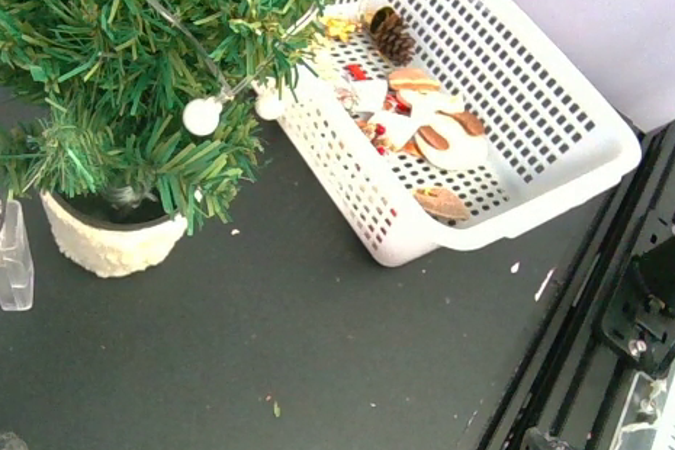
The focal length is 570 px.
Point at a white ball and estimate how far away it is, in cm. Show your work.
Position in the image: (203, 112)
Opposite edges: (183, 117), (219, 117)
Span in the image = 219 - 183 = 36 px
Actual span ≈ 1.5 cm
Depth = focal length * actual span / span in the image = 570 * 1.5 / 36 = 23.8 cm
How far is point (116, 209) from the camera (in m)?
0.355
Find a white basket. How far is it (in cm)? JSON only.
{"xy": [565, 148], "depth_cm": 50.8}
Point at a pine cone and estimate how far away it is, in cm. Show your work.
Position in the image: (394, 41)
Opposite edges: (378, 11), (406, 64)
Span in the image = sqrt((406 - 378)^2 + (64 - 11)^2) = 60 px
Actual span ≈ 6.4 cm
Depth = focal length * actual span / span in the image = 570 * 6.4 / 60 = 60.8 cm
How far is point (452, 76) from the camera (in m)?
0.571
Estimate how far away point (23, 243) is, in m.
0.330
